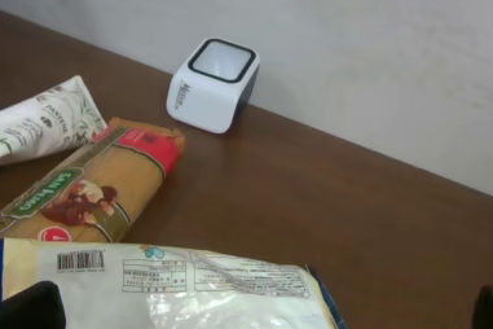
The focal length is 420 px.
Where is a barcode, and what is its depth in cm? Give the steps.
Pixel: (87, 258)
Edges: (57, 261), (102, 259)
Size in pixels = sqrt((102 - 57)^2 + (261 - 259)^2) = 45 px
Real size: about 2.5 cm
Distance from the camera = focal length * real size / size in pixels = 420 * 2.5 / 45 = 23.3 cm
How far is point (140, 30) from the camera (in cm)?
68.2
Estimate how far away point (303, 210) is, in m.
0.450
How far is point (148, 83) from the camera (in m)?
0.641
